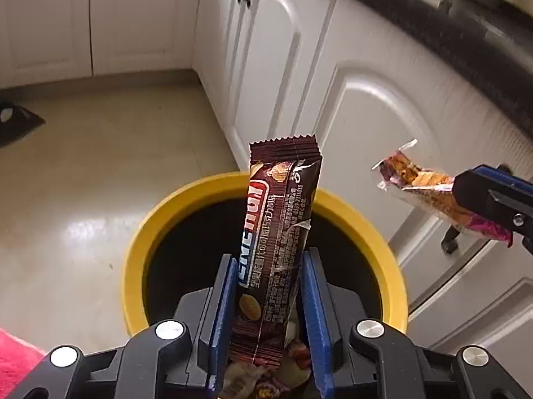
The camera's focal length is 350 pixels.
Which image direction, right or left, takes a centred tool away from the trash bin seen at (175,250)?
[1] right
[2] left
1
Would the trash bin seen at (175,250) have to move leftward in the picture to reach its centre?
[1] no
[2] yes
1
